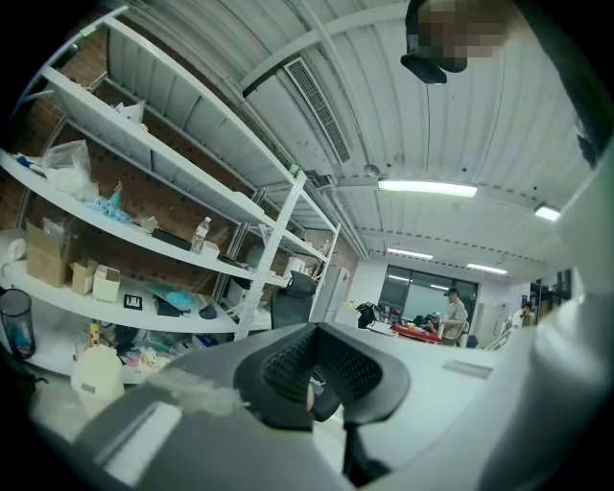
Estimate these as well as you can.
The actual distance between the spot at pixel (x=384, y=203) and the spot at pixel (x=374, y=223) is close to 82.0 centimetres.
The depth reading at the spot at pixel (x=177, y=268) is 100.0 centimetres.
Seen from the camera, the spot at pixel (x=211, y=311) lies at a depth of 85.0 centimetres.
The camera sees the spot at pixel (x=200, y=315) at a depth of 79.7 centimetres.
